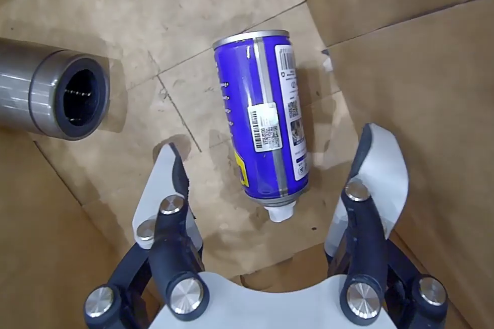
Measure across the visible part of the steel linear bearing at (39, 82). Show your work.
Actual size ≈ 4.8 cm
Endpoints: (30, 132), (46, 45)
Size in the image = √((46 - 30)² + (132 - 45)²) = 88 px
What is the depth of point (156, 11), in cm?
15.2
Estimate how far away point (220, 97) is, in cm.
16.7
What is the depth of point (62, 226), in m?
0.172
